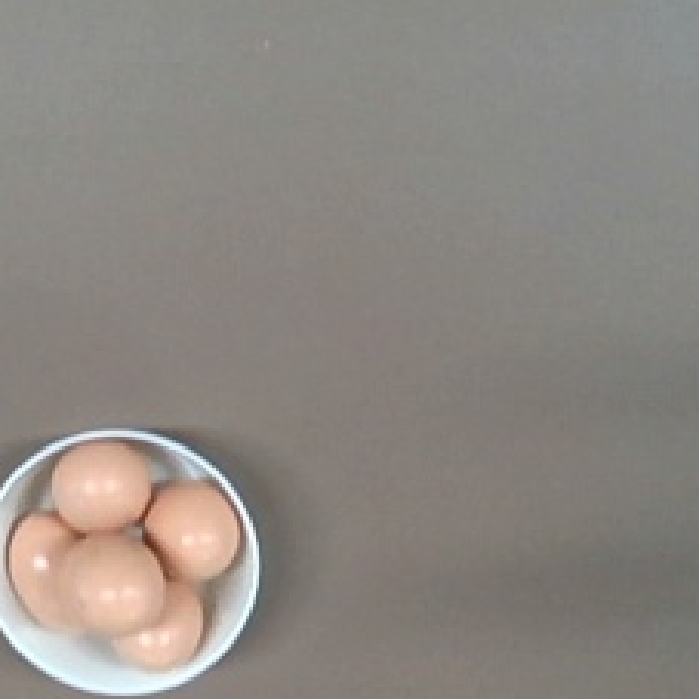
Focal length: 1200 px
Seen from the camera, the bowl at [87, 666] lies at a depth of 53.5 cm.
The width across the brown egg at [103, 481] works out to 4.0 cm.
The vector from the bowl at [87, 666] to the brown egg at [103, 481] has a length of 9.2 cm.
